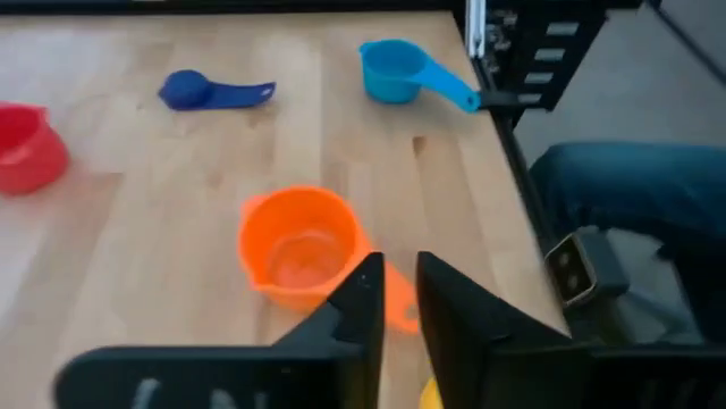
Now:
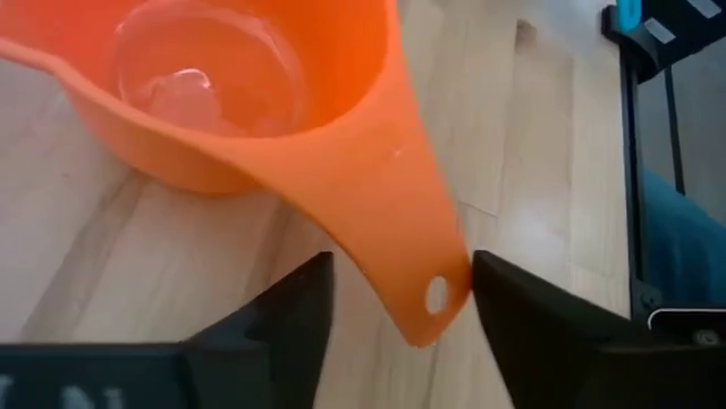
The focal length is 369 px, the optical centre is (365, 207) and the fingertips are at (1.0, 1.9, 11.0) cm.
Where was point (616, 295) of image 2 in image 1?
[526, 259]
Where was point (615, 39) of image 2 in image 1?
[485, 108]
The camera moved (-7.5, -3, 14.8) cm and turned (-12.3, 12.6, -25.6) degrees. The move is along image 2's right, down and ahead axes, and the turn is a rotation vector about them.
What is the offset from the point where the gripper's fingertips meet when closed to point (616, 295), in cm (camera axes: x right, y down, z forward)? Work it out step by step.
In image 1: (526, 259)
Lens distortion: small
Without the rotation = (526, 259) rotated by (12.3, -12.6, 25.6) degrees = (419, 223)
Disparity in x = 419 - 616 = -197 px
Pixels from centre = 419 - 365 = 54 px
Depth = (focal length * move right - pixels from centre * move ahead) / disparity = (369 * (-7.5) - 54 * 14.8) / (-197) = (-2767.5 - 799.2) / (-197) = -3566.7 / (-197) = 18.1 cm
Right of the camera ≈ 12.5 cm
Down from the camera ≈ 4.4 cm
Offset = (right, down, depth) - fingertips = (12.5, 4.4, 18.1) - (1.0, 1.9, 11.0) = (11.5, 2.5, 7.1) cm
Between the fingers? no
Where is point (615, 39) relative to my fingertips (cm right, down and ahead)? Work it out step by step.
In image 1: (485, 108)
Lens distortion: small
Without the rotation = (485, 108) rotated by (12.3, -12.6, 25.6) degrees = (455, 74)
Disparity in x = 455 - 615 = -160 px
Pixels from centre = 455 - 365 = 90 px
Depth = (focal length * move right - pixels from centre * move ahead) / disparity = (369 * (-7.5) - 90 * 14.8) / (-160) = (-2767.5 - 1332) / (-160) = -4099.5 / (-160) = 25.6 cm
Right of the camera ≈ 17.6 cm
Down from the camera ≈ -11.9 cm
Offset = (right, down, depth) - fingertips = (17.6, -11.9, 25.6) - (1.0, 1.9, 11.0) = (16.6, -13.8, 14.6) cm
Between the fingers? no
